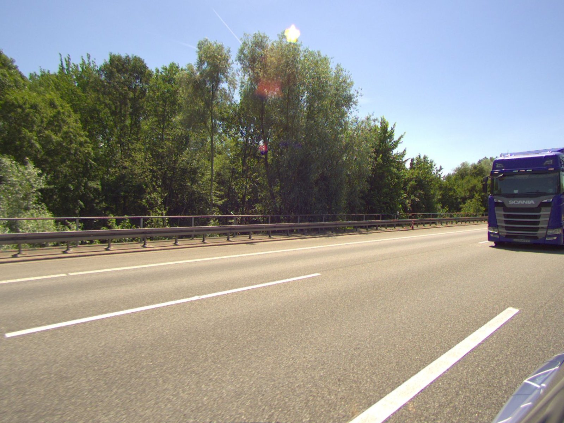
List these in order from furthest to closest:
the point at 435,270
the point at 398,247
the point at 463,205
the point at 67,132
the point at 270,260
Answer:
the point at 463,205 > the point at 67,132 > the point at 398,247 > the point at 270,260 > the point at 435,270

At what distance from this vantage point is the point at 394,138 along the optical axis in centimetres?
3462

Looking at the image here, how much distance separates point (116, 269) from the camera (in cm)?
834

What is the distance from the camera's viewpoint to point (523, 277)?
7798 mm

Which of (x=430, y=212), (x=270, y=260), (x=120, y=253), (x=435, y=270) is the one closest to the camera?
(x=435, y=270)

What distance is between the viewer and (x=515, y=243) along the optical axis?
15861mm

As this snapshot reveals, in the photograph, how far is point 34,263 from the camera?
9.13 metres

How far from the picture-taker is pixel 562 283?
7342 mm

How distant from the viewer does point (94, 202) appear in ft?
93.4

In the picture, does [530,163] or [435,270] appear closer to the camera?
[435,270]

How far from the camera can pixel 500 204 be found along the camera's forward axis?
15.0m

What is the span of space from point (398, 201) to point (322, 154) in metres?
13.2

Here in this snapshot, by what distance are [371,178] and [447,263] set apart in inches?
882

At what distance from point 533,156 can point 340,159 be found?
1225cm

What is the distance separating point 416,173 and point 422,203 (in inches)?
129

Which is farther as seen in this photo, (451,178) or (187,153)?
(451,178)

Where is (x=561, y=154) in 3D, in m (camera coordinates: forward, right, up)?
(13.88, 10.38, 2.06)

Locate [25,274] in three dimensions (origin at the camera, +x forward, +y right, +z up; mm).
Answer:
(7574, -5861, -1383)

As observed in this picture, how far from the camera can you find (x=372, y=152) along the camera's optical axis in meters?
29.4

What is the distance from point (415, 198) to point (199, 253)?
97.0 feet

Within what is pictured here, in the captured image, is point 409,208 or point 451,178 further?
point 451,178

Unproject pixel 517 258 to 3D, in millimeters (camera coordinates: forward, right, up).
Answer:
(11149, 7053, -1346)

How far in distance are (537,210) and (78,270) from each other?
626 inches
